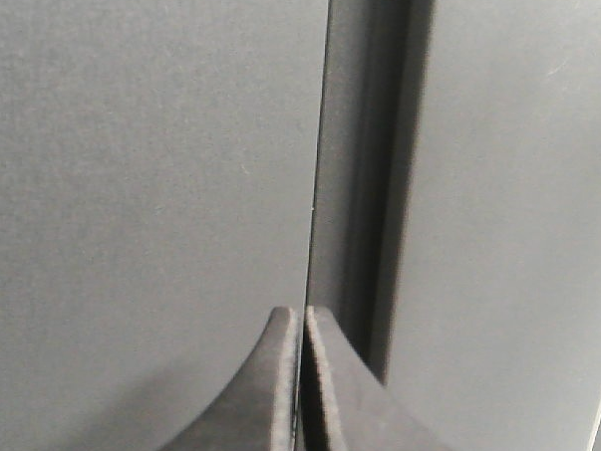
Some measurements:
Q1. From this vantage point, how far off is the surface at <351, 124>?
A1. around 0.195 metres

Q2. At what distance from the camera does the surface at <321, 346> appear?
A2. around 0.092 metres

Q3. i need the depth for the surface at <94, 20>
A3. around 0.113 metres

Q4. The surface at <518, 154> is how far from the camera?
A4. around 0.266 metres

